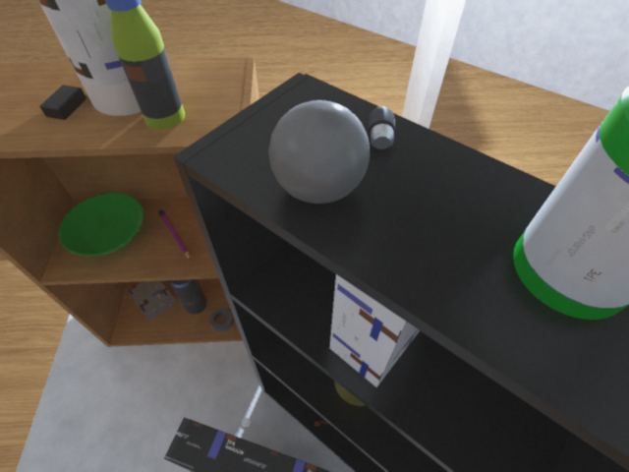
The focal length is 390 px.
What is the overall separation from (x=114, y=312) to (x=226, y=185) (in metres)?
0.757

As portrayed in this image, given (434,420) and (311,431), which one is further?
(311,431)

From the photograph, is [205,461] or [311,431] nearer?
[205,461]

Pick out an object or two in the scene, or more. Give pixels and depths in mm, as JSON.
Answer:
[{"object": "ball", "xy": [318, 151], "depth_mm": 229}, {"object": "can", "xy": [190, 295], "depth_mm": 847}, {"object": "block", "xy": [63, 102], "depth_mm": 458}]

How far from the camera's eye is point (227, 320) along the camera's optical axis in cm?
89.0

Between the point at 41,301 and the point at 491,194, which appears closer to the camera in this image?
the point at 491,194

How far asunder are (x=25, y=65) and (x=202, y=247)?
35.8 centimetres

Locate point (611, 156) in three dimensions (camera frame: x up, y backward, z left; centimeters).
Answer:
(3.4, -16.8, -12.7)

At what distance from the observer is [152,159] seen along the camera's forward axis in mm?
685

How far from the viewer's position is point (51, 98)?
462 mm

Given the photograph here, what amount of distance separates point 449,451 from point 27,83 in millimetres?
660

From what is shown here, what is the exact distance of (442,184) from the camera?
0.955ft

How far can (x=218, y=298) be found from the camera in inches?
37.17

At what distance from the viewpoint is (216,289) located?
0.959m

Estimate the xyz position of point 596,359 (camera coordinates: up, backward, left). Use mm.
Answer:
(-67, -213, -153)

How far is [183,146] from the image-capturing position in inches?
17.26

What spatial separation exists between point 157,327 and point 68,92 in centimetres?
57.8

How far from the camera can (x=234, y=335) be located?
34.96 inches
